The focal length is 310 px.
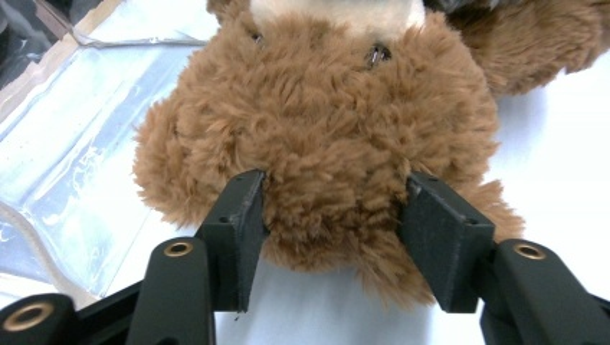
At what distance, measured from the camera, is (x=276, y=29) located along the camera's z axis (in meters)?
0.111

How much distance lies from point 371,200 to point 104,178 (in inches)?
8.62

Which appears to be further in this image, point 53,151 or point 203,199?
point 53,151

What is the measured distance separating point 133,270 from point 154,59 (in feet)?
0.685

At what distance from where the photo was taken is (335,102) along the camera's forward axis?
0.322 ft

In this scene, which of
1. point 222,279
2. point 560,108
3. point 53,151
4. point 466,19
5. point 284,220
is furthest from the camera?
point 53,151

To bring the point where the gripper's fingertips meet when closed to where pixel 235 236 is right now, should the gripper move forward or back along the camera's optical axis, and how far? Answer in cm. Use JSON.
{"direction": "back", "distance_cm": 4.5}

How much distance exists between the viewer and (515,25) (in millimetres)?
144

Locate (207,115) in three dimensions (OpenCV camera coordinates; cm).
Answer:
(-3.2, -1.9, 10.4)

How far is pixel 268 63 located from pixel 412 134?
0.176 feet

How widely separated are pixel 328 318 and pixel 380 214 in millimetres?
86

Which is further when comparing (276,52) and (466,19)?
(466,19)

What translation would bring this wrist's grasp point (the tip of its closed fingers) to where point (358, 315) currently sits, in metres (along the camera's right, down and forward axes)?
(0.017, 0.064, 0.041)

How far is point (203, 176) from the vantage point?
0.099 meters

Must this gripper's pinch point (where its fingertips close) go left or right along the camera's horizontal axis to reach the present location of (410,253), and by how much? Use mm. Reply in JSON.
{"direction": "right", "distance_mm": 22}

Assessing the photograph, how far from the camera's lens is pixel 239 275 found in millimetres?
71

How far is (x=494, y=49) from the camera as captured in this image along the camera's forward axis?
0.150 metres

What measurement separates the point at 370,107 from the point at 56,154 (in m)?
0.276

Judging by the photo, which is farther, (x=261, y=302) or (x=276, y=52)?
(x=261, y=302)

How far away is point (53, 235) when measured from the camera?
0.214m

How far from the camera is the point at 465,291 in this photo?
7.3 cm

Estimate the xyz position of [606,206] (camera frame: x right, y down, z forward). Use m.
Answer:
(0.155, 0.017, 0.159)

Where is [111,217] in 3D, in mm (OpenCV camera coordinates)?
(-132, 31, 212)

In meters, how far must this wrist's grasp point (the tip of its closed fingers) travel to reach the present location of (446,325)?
0.091

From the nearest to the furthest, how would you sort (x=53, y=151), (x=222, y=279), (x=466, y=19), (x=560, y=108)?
(x=222, y=279)
(x=466, y=19)
(x=560, y=108)
(x=53, y=151)

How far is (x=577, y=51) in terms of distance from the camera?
135mm
